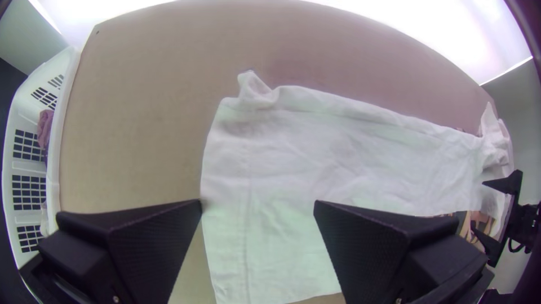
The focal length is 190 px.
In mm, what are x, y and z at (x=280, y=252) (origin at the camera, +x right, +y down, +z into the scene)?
(21, 88, 161)

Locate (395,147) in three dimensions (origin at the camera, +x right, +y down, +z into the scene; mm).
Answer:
(149, -9, 170)

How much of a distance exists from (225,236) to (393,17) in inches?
17.33

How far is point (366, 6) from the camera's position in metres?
0.220

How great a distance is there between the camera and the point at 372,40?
207mm

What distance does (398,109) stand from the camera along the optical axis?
0.640 feet

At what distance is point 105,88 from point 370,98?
0.323 meters

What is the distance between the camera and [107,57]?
0.596 ft

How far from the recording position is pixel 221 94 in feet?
0.598

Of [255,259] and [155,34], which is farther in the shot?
[155,34]

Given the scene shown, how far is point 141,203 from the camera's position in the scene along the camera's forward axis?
16.4cm

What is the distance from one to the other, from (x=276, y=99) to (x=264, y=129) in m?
0.028

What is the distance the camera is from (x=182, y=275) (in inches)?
6.21

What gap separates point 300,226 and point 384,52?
0.860ft

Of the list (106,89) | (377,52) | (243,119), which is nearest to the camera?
(243,119)

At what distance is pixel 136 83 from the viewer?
179mm

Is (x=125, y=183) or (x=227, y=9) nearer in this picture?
(x=125, y=183)
